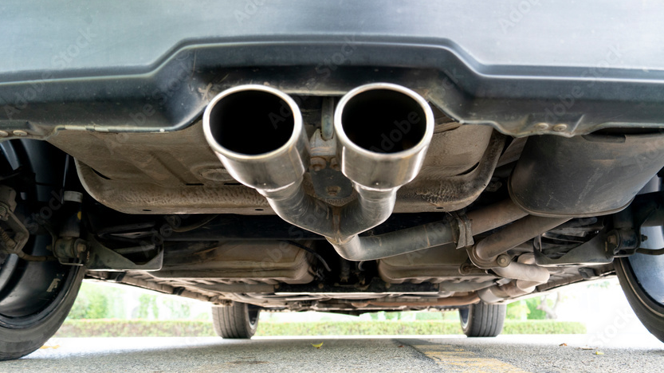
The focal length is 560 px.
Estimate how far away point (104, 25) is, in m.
0.500
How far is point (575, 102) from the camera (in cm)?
50.7
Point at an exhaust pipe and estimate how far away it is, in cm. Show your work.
Location: (284, 155)
Edges: (208, 142), (423, 159)
Span in pixels = √((423 − 208)² + (159 − 142)²) = 216 px
Physical span ≈ 19.4 cm
Distance = focal length × physical span ÷ span in pixels = 560 × 19.4 ÷ 216 = 50.3 cm
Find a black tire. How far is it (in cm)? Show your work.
Location: (236, 320)
Edges: (212, 322), (258, 319)
Span in pixels = √((258 − 212)² + (322 − 319)²) = 46 px
Physical span ≈ 17.7 cm
Distance = focal length × physical span ÷ span in pixels = 560 × 17.7 ÷ 46 = 215.5 cm
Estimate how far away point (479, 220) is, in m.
0.828
